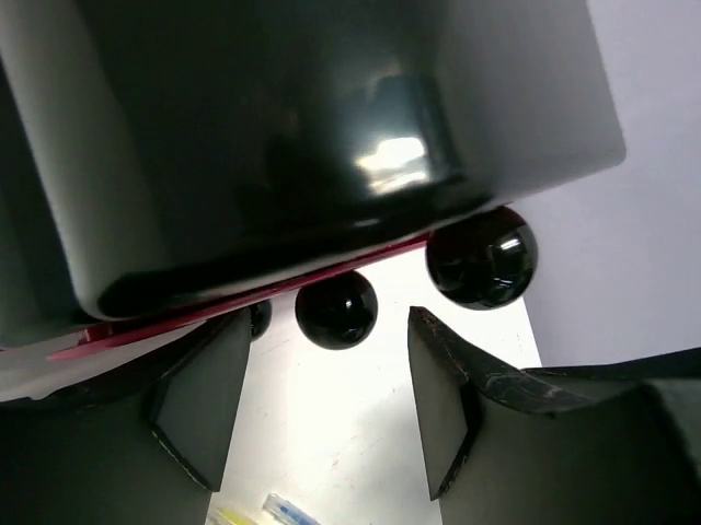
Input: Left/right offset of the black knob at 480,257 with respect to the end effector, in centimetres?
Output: 4.1 centimetres right
